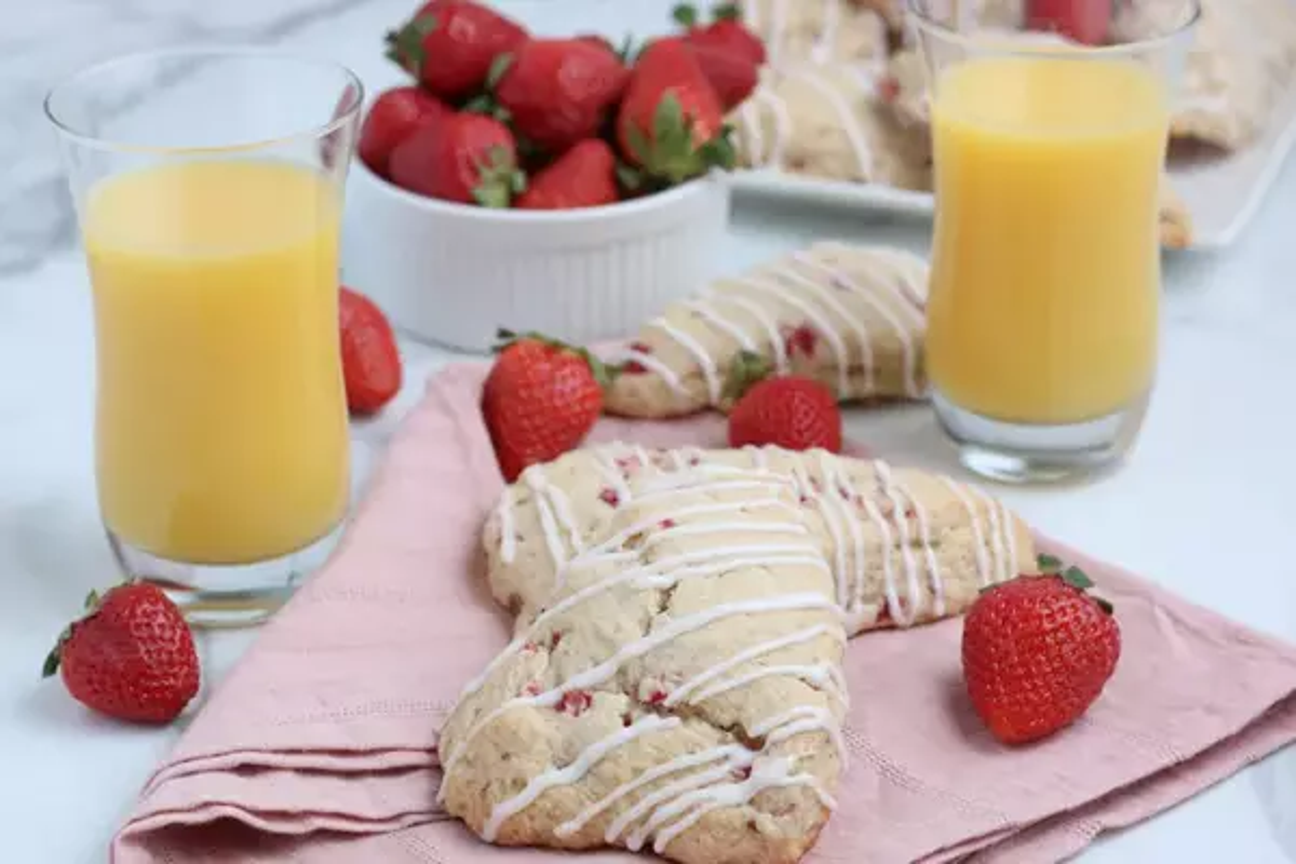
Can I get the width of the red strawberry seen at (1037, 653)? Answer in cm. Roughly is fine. 3 cm
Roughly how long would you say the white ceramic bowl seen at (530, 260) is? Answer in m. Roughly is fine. 0.10 m
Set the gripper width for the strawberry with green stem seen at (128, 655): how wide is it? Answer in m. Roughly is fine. 0.03 m
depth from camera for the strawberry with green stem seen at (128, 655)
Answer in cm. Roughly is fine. 63 cm
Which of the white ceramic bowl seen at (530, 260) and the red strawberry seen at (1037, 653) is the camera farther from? the white ceramic bowl
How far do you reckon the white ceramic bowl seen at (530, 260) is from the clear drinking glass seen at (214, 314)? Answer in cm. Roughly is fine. 16 cm
